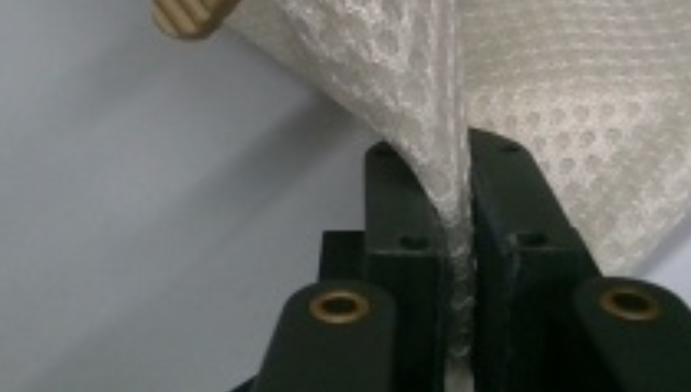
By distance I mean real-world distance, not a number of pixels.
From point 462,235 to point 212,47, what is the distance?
60 mm

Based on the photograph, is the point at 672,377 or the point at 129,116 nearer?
the point at 672,377

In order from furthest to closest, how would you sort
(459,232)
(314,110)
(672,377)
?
(314,110), (459,232), (672,377)

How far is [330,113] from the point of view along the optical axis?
0.382 ft

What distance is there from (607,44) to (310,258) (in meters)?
0.06

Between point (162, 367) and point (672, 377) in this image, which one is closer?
point (672, 377)

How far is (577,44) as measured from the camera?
4.84 inches

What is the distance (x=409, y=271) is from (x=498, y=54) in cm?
6.1

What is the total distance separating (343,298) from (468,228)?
0.89 inches

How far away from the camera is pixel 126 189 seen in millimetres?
118

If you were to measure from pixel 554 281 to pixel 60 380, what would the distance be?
0.232 ft

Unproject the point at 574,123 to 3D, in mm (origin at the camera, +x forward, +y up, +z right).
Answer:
(113, 12, 37)

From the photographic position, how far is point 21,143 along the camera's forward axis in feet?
0.40

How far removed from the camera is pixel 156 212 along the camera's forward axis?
0.381ft

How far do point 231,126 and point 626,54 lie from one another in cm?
7.1

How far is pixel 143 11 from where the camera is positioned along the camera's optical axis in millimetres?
133

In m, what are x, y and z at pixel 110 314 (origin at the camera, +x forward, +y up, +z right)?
(0.108, -0.018, -0.035)

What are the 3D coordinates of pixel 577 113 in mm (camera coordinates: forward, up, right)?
(114, 13, 38)

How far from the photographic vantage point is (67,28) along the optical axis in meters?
0.13

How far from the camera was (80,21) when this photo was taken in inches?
5.21

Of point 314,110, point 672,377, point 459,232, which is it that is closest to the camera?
point 672,377

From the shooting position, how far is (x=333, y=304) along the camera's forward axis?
0.235ft
